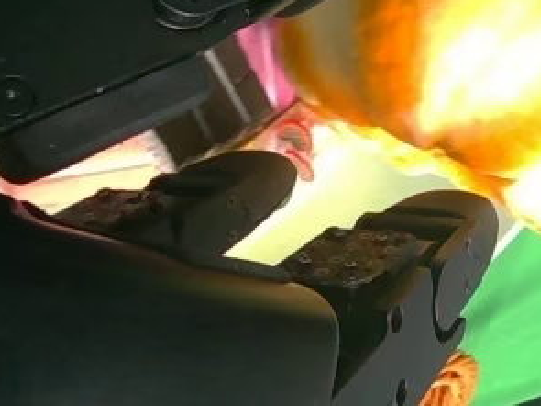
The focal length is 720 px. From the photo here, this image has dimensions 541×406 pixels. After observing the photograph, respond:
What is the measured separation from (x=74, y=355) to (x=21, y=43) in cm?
3.3

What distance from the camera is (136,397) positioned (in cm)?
6.2

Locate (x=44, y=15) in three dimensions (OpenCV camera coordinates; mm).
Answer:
(-23, -19, 74)

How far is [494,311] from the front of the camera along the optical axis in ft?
1.497

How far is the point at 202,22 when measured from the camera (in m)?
0.082

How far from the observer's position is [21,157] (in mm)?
78

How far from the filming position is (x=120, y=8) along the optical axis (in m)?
0.079

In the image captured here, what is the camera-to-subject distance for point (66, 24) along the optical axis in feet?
0.248

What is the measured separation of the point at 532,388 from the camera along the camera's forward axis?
1.887ft

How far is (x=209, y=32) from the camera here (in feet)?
0.278

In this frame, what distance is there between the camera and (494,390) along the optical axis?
1.791ft

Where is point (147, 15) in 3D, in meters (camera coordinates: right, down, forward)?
(-0.014, -0.021, 0.080)

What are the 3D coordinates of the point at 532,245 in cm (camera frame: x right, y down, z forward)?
(15.8, 2.6, 41.7)
